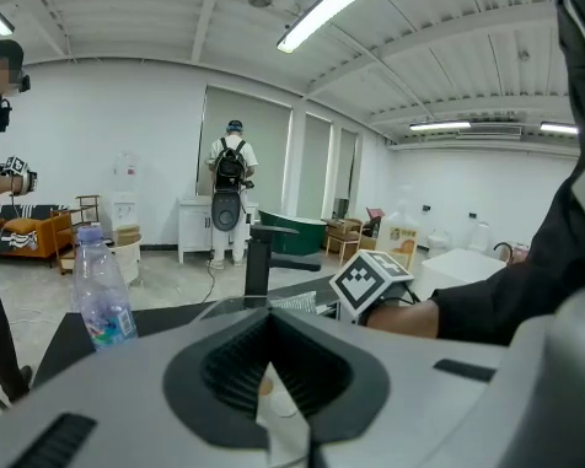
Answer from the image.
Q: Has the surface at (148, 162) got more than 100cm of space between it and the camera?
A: Yes
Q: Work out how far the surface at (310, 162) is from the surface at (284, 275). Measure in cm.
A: About 226.3cm
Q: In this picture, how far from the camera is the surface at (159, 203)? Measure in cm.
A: About 208.6cm
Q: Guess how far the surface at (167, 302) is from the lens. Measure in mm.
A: About 1332mm
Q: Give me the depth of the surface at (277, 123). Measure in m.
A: About 2.873m
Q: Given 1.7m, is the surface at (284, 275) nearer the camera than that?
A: No
